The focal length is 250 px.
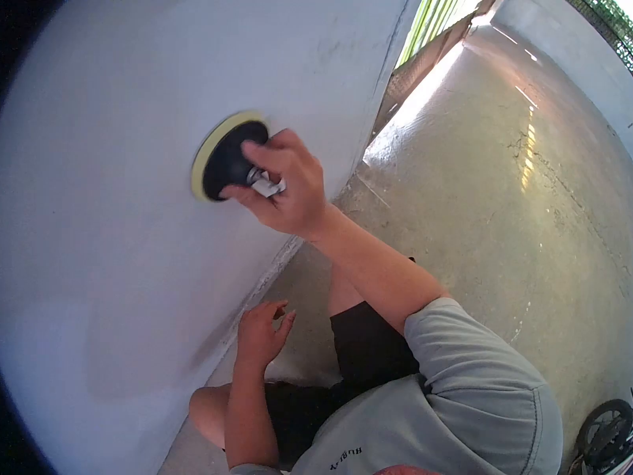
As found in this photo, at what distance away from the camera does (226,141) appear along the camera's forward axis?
0.186 meters

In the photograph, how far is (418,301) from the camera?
0.311 metres

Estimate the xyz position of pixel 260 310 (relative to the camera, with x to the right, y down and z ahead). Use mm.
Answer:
(-102, 130, 418)

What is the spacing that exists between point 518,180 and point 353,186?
2.798 ft

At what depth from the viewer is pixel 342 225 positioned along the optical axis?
29.5 cm

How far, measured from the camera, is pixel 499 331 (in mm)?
729

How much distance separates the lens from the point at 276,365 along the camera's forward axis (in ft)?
2.330

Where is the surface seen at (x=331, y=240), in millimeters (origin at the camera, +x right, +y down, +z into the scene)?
(18, 4, 294)

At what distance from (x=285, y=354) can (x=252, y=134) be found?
2.269ft

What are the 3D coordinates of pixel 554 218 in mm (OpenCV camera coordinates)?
(1248, -110, 827)

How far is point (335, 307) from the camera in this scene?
427mm

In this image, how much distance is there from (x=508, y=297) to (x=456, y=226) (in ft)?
1.268

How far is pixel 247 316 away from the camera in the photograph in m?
0.415

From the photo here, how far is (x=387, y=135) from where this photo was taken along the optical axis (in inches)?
36.44

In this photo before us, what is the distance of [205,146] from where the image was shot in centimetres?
17.0
